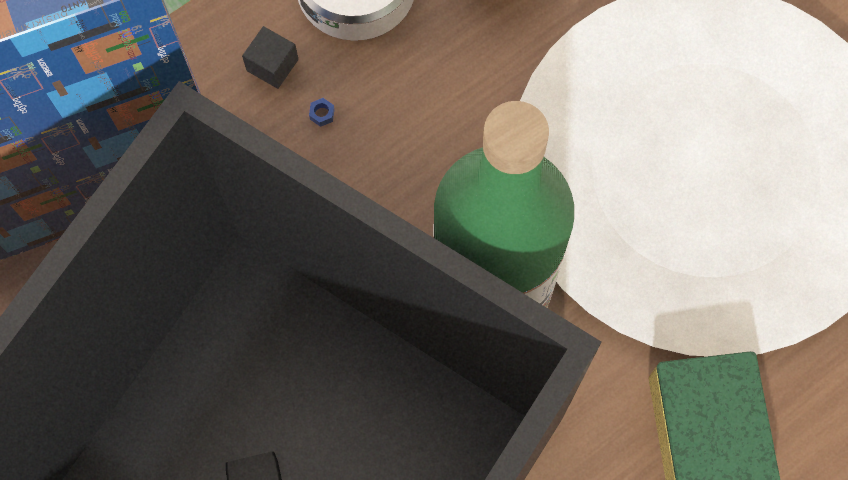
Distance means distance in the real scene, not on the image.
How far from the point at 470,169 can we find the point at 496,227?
33 mm

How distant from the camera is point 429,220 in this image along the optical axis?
3.109 feet

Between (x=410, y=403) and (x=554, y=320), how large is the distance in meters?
0.23

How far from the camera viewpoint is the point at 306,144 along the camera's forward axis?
3.164 feet

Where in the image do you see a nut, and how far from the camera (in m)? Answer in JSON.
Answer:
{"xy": [318, 105], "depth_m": 0.967}

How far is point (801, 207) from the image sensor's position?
945 millimetres

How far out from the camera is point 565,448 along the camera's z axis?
901 mm

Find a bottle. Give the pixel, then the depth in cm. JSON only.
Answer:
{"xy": [509, 203], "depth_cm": 69.4}

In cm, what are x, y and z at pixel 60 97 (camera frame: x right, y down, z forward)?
(-19.8, -7.8, 76.1)

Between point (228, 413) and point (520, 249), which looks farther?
point (228, 413)

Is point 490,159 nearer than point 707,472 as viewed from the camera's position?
Yes

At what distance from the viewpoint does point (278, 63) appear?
0.95 meters

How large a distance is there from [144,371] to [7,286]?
4.42 inches

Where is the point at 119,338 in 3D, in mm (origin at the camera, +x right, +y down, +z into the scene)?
(-183, 59, 842)

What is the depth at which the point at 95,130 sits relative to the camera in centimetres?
81.4

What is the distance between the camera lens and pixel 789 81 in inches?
38.14

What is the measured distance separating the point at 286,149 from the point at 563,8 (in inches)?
13.27

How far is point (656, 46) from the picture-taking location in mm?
975
